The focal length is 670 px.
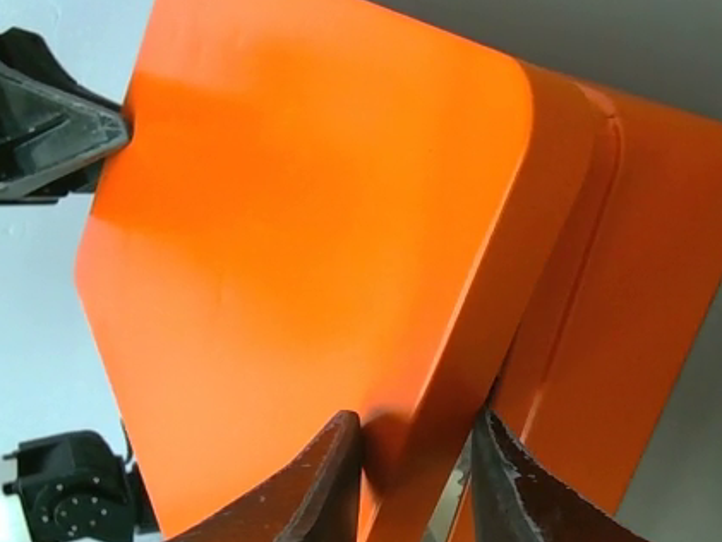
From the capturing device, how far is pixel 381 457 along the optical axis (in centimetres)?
13.9

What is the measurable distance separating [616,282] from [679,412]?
0.05 m

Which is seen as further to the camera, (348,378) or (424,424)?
(348,378)

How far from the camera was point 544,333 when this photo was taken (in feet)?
0.47

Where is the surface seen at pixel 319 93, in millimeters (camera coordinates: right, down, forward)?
(-11, -48, 192)

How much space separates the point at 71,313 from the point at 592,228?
0.80 meters

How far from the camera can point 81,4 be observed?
31.46 inches

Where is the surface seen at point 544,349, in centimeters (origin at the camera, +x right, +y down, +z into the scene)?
(4.1, 1.7, 14.6)

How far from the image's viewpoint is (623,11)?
198 millimetres

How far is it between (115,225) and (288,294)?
8.43 inches

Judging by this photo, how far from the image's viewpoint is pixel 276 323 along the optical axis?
192 millimetres

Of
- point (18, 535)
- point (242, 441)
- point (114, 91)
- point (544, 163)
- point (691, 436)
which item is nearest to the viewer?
point (544, 163)

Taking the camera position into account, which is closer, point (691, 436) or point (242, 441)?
point (691, 436)

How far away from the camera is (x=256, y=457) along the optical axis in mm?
195

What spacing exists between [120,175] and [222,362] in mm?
190

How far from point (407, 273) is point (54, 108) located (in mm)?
306

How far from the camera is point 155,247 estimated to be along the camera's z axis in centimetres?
30.7

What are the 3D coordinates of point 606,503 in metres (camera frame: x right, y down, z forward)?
(0.071, 0.067, 0.183)

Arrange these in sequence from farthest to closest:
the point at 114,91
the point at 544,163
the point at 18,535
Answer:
1. the point at 114,91
2. the point at 18,535
3. the point at 544,163

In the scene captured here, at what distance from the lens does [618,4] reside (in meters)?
0.20

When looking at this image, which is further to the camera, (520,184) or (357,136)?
(357,136)

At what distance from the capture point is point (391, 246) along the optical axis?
0.15 meters

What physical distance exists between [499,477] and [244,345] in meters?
0.12
